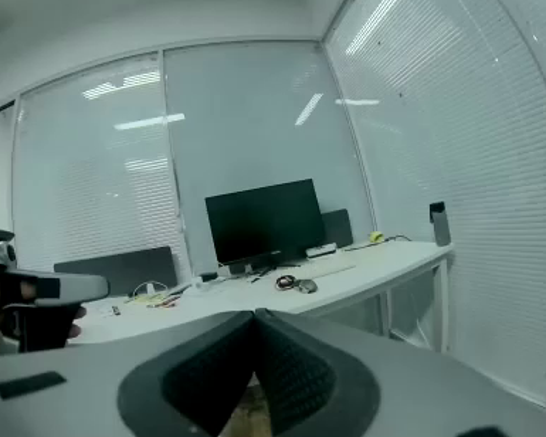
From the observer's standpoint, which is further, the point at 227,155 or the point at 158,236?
the point at 227,155

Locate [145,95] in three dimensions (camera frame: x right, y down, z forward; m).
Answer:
(-0.845, -0.822, 1.159)

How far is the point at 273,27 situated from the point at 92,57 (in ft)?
4.836

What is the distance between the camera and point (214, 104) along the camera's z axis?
127.1 cm

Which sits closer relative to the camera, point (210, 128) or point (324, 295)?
point (324, 295)

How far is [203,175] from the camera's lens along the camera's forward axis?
1.240 meters

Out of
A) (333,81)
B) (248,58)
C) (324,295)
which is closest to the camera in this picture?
(324,295)

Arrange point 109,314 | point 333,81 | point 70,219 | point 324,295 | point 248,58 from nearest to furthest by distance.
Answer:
point 324,295 → point 109,314 → point 70,219 → point 248,58 → point 333,81

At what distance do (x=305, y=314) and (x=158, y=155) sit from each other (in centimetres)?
117.8

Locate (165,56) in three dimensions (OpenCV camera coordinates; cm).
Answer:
(-76.4, -118.2, 119.8)

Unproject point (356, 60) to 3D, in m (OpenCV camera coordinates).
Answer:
(0.590, -1.058, 1.210)

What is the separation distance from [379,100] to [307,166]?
0.626 metres

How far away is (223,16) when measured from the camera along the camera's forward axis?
130.8 cm

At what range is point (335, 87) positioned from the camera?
148.9 cm

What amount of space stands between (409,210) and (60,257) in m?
2.192

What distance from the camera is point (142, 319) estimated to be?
724 mm

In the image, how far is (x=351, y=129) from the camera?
4.884 feet

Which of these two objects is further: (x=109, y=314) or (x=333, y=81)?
(x=333, y=81)

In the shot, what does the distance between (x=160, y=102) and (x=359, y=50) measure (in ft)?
4.477

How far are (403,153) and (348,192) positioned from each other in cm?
45.0

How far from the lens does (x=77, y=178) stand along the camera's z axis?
1.041m

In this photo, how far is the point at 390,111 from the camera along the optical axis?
110.5 centimetres

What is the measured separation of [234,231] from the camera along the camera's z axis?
3.605ft
